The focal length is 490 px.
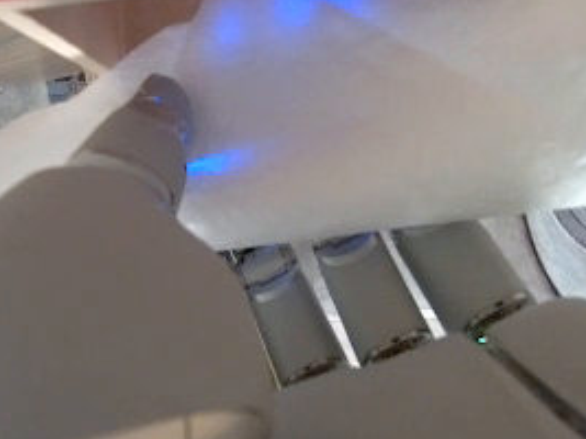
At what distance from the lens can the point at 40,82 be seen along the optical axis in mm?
828

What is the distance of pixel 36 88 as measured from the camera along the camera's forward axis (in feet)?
2.803

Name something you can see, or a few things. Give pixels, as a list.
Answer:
- towel (433, 86)

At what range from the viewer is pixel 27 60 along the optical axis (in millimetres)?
640

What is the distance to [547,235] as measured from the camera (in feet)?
1.783
